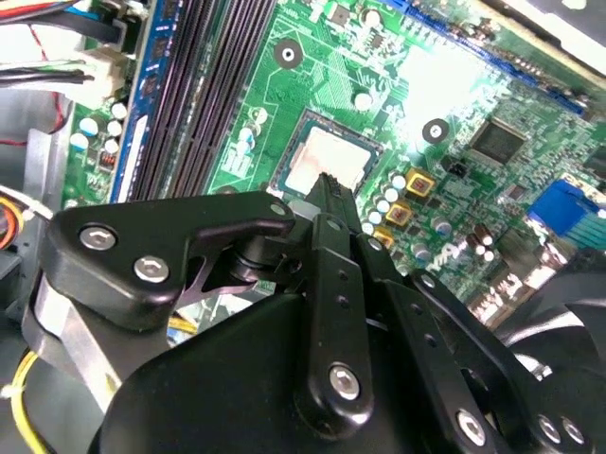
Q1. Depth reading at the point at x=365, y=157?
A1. 17.5 cm

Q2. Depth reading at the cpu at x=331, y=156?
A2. 17.5 cm

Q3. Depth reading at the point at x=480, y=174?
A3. 18.3 cm

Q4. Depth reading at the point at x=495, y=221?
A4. 19.7 cm

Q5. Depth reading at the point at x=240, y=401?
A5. 6.0 cm

